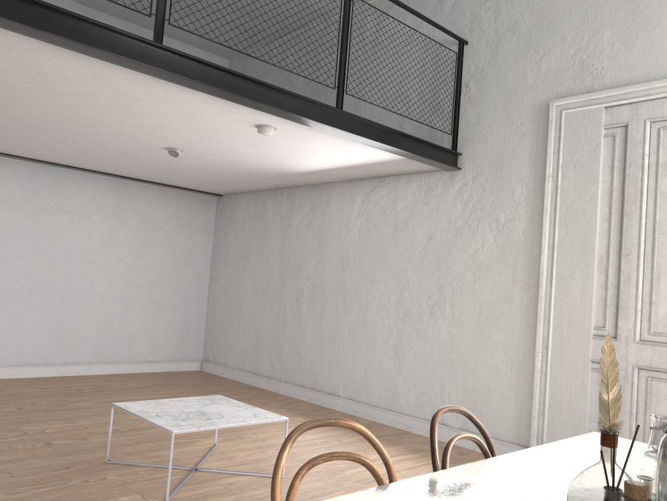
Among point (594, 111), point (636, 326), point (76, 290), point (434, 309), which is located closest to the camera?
point (636, 326)

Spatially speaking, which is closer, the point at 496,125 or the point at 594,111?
the point at 594,111

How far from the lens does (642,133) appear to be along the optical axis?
4.34m

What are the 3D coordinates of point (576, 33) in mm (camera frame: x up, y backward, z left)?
(1736, -4772, -1946)

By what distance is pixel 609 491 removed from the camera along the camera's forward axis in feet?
3.61

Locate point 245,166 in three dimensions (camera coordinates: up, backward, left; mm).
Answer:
(867, -6166, 908)

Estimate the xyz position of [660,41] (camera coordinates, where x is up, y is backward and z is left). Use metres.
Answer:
(1.51, -4.30, -2.36)

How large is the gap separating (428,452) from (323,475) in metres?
1.17

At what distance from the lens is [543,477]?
5.62 ft

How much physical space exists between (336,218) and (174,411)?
10.7 feet

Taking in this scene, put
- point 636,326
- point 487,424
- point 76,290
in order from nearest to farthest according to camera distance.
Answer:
point 636,326 < point 487,424 < point 76,290

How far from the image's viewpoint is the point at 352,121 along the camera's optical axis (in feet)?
14.9

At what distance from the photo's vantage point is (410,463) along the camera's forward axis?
4503 mm

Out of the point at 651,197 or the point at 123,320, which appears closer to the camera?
the point at 651,197

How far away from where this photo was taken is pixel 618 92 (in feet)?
14.6

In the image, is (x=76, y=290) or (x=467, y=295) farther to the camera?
(x=76, y=290)

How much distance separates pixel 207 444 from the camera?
15.1 ft

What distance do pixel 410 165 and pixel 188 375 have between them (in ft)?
13.8

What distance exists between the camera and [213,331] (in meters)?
8.22

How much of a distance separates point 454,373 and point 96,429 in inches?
120

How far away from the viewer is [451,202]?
5.50 meters

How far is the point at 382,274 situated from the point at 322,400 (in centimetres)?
157

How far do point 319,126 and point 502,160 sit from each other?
176 cm
